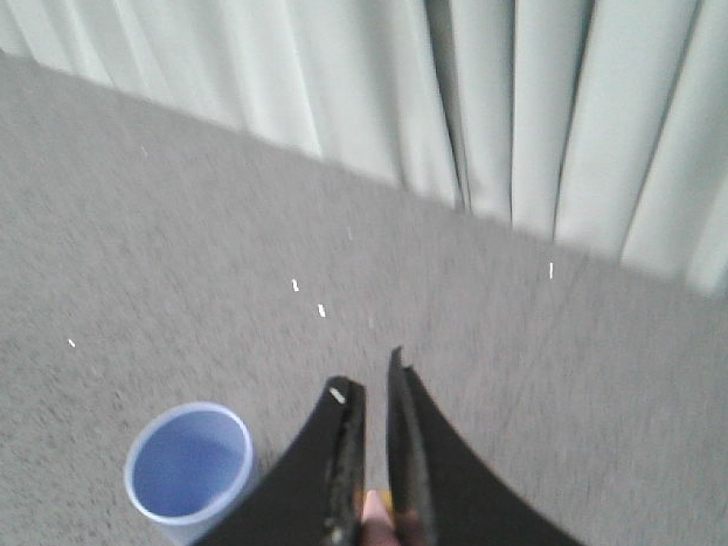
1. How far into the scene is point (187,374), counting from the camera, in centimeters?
54.0 centimeters
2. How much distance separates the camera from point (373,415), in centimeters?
50.1 centimeters
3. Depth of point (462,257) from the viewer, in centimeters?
62.5 centimeters
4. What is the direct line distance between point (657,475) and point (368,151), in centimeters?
45.6 centimeters
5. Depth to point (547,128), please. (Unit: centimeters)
55.7 centimeters
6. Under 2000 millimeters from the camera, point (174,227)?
yes
